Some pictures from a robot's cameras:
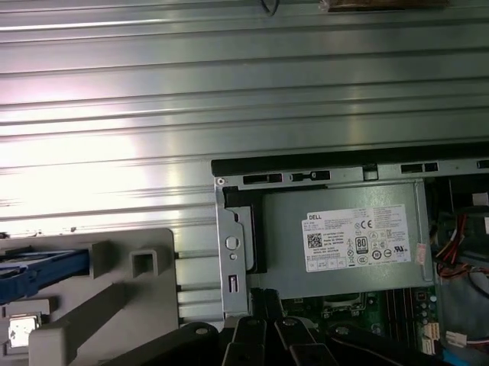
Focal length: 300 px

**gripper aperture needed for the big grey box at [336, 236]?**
7.6 centimetres

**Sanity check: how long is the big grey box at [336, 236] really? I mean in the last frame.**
11.9 centimetres

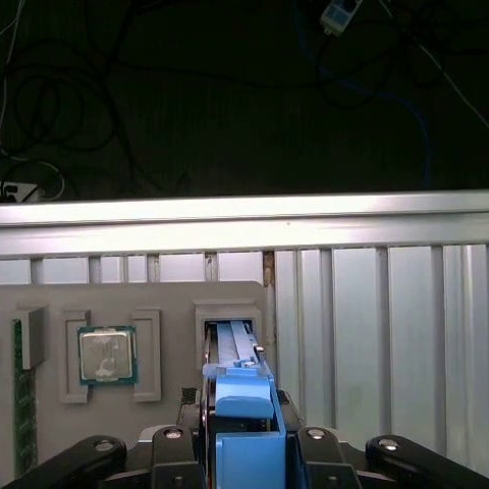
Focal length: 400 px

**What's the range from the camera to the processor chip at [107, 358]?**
25.6 centimetres

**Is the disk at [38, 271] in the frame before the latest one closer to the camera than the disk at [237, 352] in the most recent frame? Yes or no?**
no

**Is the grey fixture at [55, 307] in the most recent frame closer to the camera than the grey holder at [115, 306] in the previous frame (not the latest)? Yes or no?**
yes

